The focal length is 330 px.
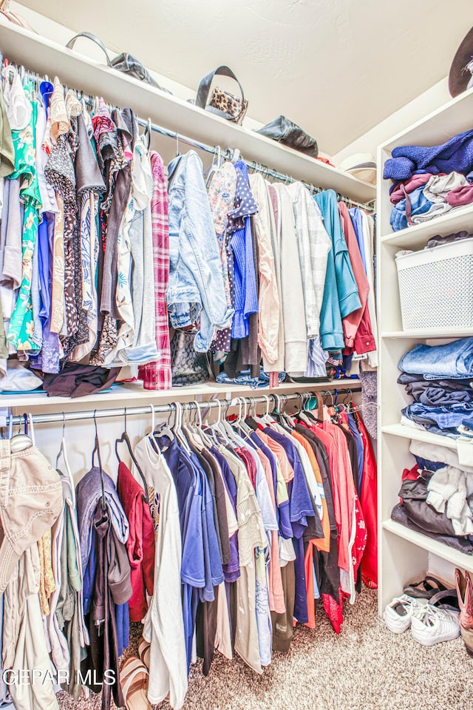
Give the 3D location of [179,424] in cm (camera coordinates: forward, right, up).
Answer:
(131, -23, -28)

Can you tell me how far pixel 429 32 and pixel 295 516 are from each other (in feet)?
6.87

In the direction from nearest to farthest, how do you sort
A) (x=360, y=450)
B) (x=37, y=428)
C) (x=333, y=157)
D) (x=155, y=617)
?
(x=155, y=617)
(x=37, y=428)
(x=360, y=450)
(x=333, y=157)

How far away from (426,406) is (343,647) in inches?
40.1

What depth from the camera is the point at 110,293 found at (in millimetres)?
939

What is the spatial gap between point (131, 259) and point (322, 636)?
165 centimetres

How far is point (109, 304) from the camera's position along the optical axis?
935 mm

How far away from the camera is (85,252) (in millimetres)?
931

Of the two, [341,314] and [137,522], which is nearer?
[137,522]

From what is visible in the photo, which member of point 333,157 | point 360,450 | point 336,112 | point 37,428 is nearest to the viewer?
point 37,428

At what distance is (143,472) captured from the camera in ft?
4.21

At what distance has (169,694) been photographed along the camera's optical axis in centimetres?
111

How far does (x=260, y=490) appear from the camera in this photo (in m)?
1.21

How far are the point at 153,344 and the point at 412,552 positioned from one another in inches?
62.2

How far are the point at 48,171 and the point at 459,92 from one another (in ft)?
5.00

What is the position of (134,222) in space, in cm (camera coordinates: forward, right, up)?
(103, -32, 42)

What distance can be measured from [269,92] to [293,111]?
0.20 metres

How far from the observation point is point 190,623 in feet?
3.59

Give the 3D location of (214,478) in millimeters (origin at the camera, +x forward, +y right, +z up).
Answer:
(1122, -75, -424)

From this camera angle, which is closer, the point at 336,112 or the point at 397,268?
the point at 397,268

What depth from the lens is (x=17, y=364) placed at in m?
1.01

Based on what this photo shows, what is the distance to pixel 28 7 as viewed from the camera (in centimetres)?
131

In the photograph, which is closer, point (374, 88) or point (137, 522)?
point (137, 522)
